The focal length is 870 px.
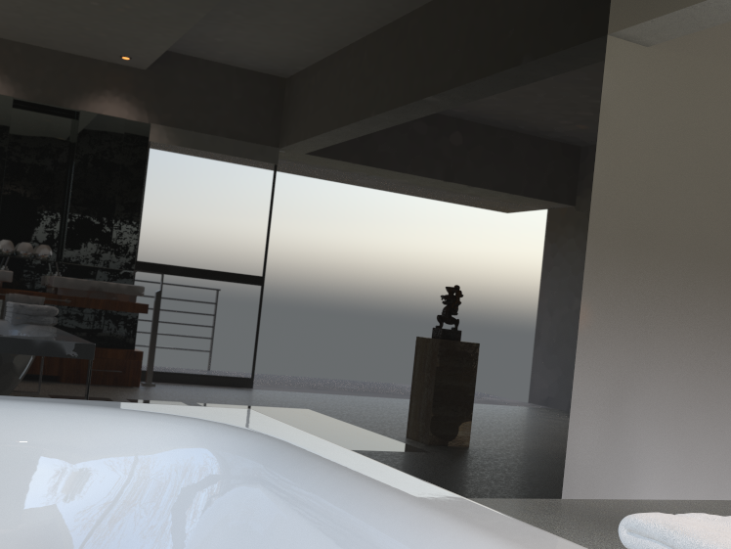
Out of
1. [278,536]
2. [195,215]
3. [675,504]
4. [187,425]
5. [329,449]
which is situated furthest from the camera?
[675,504]

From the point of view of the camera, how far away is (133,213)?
10.9ft

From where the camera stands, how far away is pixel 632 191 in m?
4.47

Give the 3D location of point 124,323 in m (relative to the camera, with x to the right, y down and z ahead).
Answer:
(-0.92, 0.19, 3.29)

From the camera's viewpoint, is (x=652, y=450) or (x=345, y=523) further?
(x=652, y=450)

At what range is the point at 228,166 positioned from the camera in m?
3.48

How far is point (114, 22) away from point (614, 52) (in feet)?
8.13

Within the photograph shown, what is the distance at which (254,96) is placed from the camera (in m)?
3.54

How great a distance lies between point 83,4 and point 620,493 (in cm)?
340

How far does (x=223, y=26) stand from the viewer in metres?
3.47

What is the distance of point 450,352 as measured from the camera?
397 centimetres

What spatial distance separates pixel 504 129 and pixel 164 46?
163 centimetres

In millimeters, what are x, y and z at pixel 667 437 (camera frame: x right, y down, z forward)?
(1590, 860, 4598)

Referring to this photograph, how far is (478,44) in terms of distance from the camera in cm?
404

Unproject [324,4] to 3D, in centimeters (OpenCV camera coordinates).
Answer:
(-17, -114, 368)

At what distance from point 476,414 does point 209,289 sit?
1.41m

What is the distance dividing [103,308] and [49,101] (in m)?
0.79

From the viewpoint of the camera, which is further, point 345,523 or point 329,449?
point 329,449

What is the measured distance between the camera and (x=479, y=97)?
404 centimetres

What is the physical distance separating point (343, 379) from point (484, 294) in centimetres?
81

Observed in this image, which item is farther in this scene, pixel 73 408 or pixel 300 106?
pixel 300 106

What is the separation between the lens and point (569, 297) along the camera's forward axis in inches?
169

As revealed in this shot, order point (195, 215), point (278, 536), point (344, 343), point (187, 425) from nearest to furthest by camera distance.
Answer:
1. point (278, 536)
2. point (187, 425)
3. point (195, 215)
4. point (344, 343)
